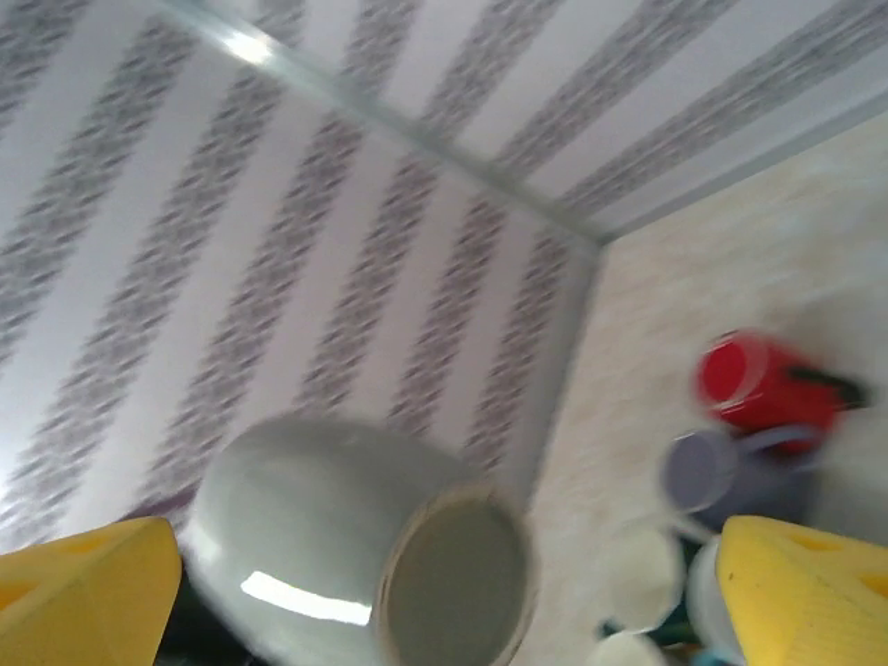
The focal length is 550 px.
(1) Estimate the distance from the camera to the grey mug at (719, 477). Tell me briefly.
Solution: That's 41.9 centimeters.
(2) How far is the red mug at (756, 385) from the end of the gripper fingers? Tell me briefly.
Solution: About 41.2 centimeters from the red mug at (756, 385).
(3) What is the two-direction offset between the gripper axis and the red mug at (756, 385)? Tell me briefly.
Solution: Go 24.6 centimeters right and 14.5 centimeters down.
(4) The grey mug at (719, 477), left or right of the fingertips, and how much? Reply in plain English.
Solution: 21.3 centimeters right to line up with the grey mug at (719, 477).
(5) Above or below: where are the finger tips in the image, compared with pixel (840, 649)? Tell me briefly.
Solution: The finger tips appear above pixel (840, 649) in the image.
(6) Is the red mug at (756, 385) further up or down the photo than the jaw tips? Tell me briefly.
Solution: The red mug at (756, 385) is further up in the photo.
